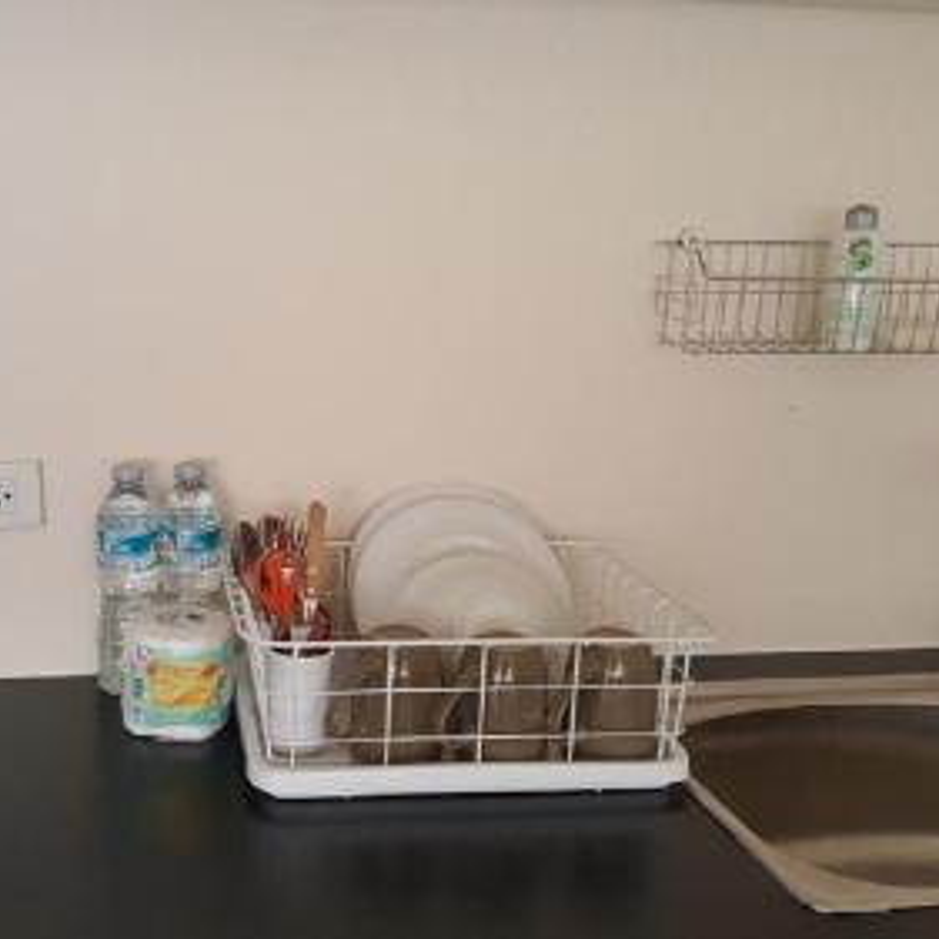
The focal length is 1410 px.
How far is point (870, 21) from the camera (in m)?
1.388
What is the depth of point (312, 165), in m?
1.344
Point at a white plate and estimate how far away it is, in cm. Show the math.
Position in the image: (456, 556)
Endpoints: (355, 559), (566, 579)
Apparent size = sqrt((566 - 355)**2 + (579 - 559)**2) = 212 px
Real size ~ 20.2 cm
Distance from the camera = focal length * real size / apparent size = 1410 * 20.2 / 212 = 134.3 cm
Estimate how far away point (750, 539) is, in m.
1.487
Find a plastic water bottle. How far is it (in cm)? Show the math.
Position in the image: (125, 563)
Endpoints: (111, 693), (135, 466)
Apparent size = sqrt((135 - 111)**2 + (693 - 466)**2) = 228 px
Real size ~ 21.7 cm
Distance from the camera = focal length * real size / apparent size = 1410 * 21.7 / 228 = 134.2 cm
